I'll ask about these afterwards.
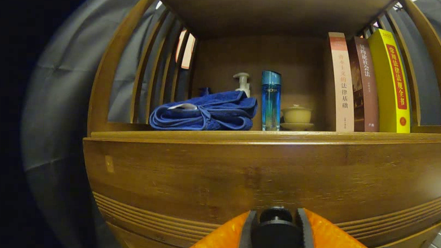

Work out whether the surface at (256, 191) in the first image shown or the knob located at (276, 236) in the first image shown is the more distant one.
The surface at (256, 191) in the first image shown.
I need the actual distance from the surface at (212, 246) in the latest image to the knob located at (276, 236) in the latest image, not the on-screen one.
Just about 4.5cm.
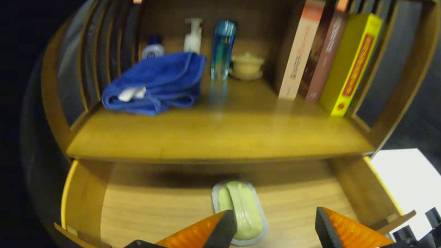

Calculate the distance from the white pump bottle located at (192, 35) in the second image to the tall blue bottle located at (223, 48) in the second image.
About 10.4cm apart.
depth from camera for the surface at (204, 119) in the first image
Roughly 30.1cm from the viewpoint.
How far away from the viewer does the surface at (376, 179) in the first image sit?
10.6cm from the camera.
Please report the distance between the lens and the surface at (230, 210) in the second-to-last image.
Approximately 14.3cm.
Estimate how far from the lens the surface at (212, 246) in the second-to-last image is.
I'd say 8.3cm.
